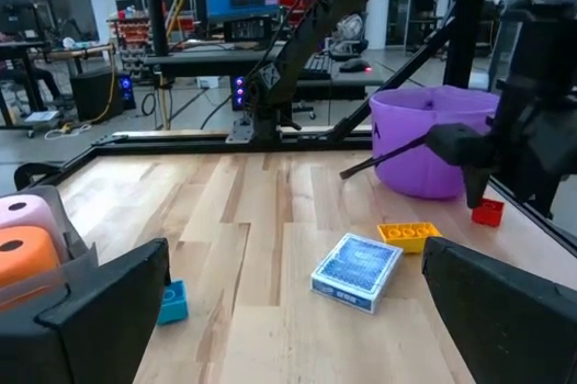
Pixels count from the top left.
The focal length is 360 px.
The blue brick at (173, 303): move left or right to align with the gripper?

right

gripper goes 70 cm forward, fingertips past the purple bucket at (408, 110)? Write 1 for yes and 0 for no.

1

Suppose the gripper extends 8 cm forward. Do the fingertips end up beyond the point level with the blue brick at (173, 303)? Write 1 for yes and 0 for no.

0

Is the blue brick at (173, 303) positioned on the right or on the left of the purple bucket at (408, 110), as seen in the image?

left

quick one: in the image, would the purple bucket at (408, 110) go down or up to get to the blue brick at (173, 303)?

down

